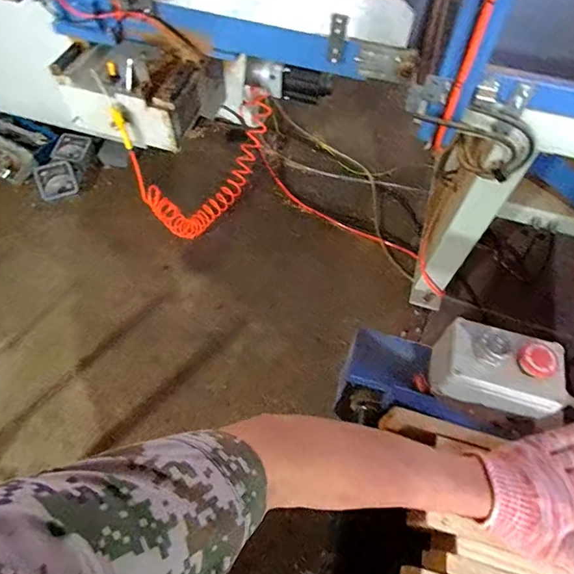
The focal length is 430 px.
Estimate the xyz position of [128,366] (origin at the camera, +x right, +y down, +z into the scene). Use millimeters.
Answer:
(-568, 286, 1538)

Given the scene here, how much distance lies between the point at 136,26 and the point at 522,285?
5.258 ft

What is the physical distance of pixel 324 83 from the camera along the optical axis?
4.547ft

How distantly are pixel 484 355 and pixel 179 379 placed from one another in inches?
49.66

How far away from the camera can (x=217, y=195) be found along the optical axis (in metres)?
1.814

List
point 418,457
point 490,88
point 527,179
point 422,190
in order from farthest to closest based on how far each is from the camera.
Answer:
1. point 422,190
2. point 527,179
3. point 490,88
4. point 418,457

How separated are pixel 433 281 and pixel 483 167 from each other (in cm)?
51.4

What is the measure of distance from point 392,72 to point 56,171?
1.516 metres

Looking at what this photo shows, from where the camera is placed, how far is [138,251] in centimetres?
182.4

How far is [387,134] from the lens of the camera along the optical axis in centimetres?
199.8

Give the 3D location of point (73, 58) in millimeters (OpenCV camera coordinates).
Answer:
(-627, -671, 1245)

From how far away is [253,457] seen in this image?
31.9 centimetres

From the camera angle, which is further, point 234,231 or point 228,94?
point 234,231

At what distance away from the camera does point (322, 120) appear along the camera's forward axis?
2093 mm

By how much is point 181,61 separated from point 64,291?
96.7 centimetres

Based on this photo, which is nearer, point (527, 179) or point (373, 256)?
point (527, 179)

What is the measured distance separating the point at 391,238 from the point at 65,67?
134.2 centimetres

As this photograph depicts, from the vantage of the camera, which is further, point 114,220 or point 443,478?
point 114,220

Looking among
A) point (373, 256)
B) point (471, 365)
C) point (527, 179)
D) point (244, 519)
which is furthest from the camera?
point (373, 256)

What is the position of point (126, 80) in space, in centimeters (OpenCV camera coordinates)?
(-43.5, -55.8, 115.1)

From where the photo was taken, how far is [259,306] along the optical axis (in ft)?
5.339

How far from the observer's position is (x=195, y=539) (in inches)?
10.24

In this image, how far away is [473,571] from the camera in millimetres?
431
